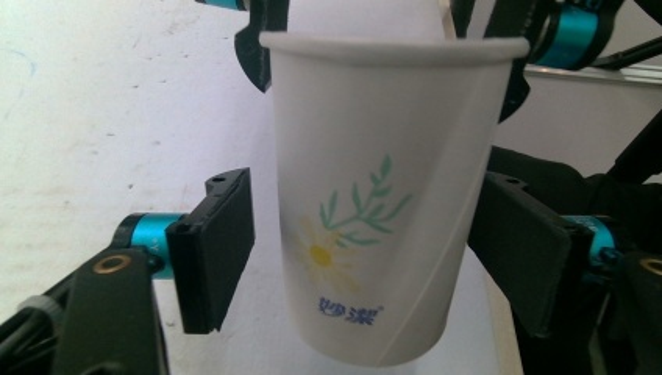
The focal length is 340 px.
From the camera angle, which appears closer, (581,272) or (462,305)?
(581,272)

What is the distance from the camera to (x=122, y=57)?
25.2 centimetres

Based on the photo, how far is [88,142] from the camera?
0.700 ft

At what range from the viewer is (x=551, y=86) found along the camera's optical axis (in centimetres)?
104.3

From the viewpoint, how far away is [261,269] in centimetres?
17.3

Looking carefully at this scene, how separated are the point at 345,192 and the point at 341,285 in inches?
0.87

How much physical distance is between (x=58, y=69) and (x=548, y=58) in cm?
30.6

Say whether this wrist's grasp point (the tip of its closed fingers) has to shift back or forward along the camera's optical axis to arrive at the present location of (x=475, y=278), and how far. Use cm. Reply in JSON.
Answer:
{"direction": "forward", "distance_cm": 5.7}

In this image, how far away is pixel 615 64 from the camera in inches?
41.36

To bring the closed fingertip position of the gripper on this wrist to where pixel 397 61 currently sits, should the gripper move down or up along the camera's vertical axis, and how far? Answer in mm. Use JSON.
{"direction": "up", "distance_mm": 27}

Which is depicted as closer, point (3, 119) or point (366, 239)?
point (366, 239)

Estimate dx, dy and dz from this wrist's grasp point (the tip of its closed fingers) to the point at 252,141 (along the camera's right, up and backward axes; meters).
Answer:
(-0.059, 0.036, -0.099)

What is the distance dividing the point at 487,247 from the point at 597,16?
0.063m

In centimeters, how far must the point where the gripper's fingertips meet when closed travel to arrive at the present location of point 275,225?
8.3

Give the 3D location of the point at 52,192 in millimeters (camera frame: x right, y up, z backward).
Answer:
(-163, -3, -196)

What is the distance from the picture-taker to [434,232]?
0.068 m

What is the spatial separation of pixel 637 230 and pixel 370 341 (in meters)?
0.316

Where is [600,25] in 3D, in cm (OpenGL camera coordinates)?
(6.6, 4.0, -8.3)

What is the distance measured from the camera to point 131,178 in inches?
7.89

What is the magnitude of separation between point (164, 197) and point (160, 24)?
162 mm

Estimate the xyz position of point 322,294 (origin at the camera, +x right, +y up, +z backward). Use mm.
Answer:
(-2, -24, -77)

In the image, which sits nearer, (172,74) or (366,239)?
(366,239)

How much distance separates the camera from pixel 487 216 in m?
0.088

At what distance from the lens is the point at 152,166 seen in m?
0.204

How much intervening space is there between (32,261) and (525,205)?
0.227m

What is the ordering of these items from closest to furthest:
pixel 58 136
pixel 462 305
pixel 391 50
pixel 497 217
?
pixel 391 50 < pixel 497 217 < pixel 462 305 < pixel 58 136

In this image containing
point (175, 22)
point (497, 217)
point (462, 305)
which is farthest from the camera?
point (175, 22)
